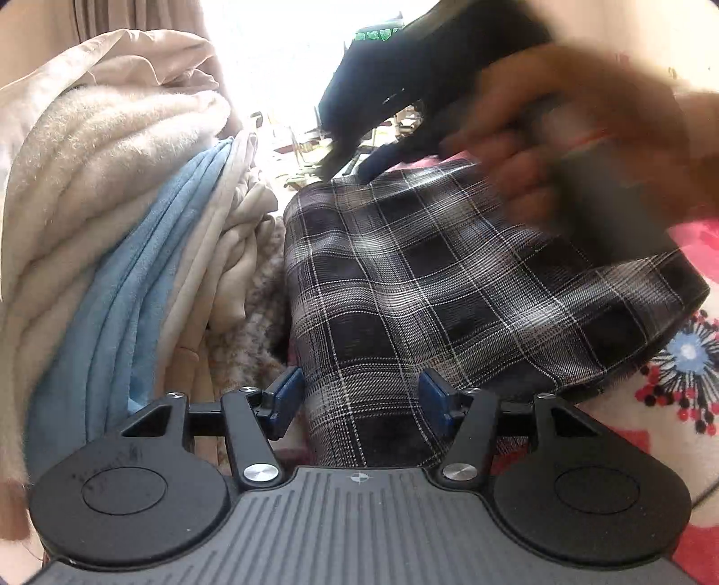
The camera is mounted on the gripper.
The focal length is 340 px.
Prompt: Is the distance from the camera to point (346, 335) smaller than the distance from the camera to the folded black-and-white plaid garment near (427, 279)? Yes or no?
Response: Yes.

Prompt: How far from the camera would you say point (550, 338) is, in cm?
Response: Roughly 17.0 cm.

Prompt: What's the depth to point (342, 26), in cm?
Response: Roughly 219.3 cm.

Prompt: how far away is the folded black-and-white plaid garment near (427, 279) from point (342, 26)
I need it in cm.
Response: Roughly 301.5 cm.

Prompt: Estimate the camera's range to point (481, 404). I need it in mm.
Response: Roughly 90 mm.

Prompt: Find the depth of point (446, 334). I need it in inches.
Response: Roughly 7.4 in.

